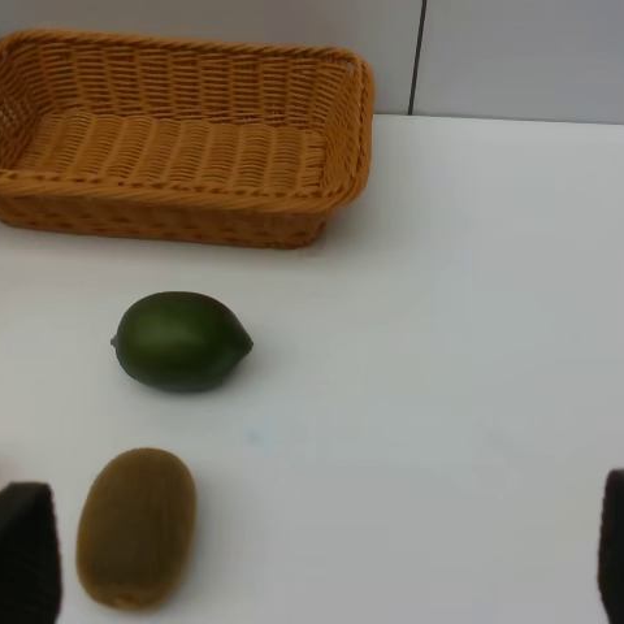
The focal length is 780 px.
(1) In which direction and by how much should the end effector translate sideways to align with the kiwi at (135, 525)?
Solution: My estimate is 8 centimetres to the left.
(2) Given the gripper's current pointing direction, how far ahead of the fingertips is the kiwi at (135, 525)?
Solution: Around 20 centimetres forward.
